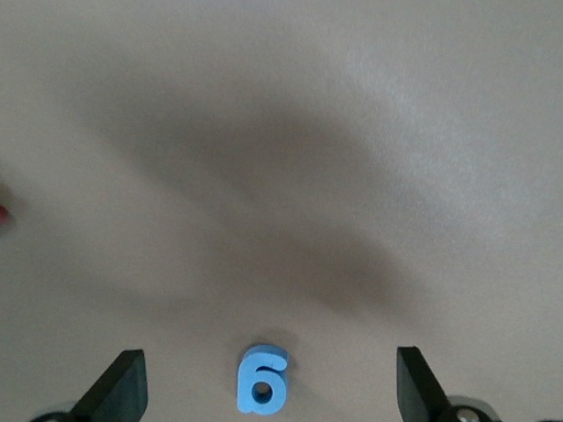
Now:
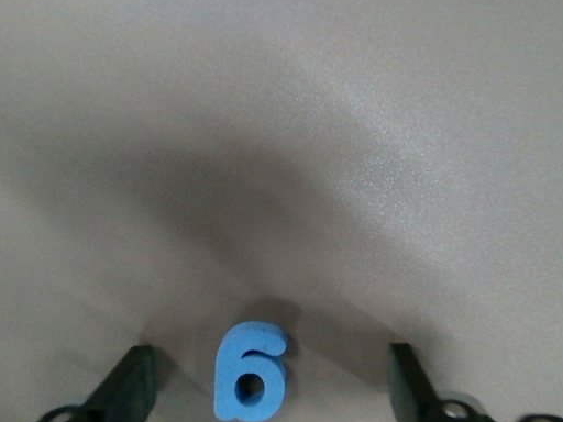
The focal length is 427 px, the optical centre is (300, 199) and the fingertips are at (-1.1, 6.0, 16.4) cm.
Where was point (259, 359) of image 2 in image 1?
[268, 372]
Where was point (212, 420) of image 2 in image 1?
[236, 411]
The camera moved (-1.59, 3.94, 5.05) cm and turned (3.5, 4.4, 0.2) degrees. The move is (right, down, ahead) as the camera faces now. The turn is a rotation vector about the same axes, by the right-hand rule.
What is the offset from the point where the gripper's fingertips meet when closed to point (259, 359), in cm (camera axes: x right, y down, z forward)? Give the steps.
Match in image 1: (268, 372)
Lens distortion: small
Without the rotation = (268, 372) rotated by (-3.5, -4.4, -0.2) degrees = (234, 405)
Parallax in y = 405 - 359 = 46 px
Pixels from centre = 405 - 199 = 206 px
Depth = (focal length · move down - pixels from centre · move ahead) / parallax = (427 · 3.94 - 206 · 5.05) / 46 = (1682.38 - 1040.3) / 46 = 642.08 / 46 = 14.0 cm
Right of the camera = (x - centre x) · depth / focal length = (259 - 300) · 14.0 / 427 = -1.3 cm
Down from the camera = (y - centre y) · depth / focal length = (359 - 199) · 14.0 / 427 = 5.2 cm
Offset = (right, down, depth) - fingertips = (-1.3, 5.2, 14.0) - (-1.1, 6.0, 16.4) = (-0.2, -0.8, -2.4) cm
If I closed now, would that point be between the fingertips? maybe
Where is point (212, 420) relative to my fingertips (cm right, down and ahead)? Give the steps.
Match in image 1: (236, 411)
Lens distortion: small
Without the rotation = (236, 411) rotated by (-3.5, -4.4, -0.2) degrees = (200, 448)
Parallax in y = 448 - 420 = 28 px
Pixels from centre = 448 - 199 = 249 px
Depth = (focal length · move down - pixels from centre · move ahead) / parallax = (427 · 3.94 - 249 · 5.05) / 28 = (1682.38 - 1257.45) / 28 = 424.93 / 28 = 15.2 cm
Right of the camera = (x - centre x) · depth / focal length = (212 - 300) · 15.2 / 427 = -3.1 cm
Down from the camera = (y - centre y) · depth / focal length = (420 - 199) · 15.2 / 427 = 7.9 cm
Offset = (right, down, depth) - fingertips = (-3.1, 7.9, 15.2) - (-1.1, 6.0, 16.4) = (-2.0, 1.9, -1.2) cm
If I closed now, would that point be between the fingertips? maybe
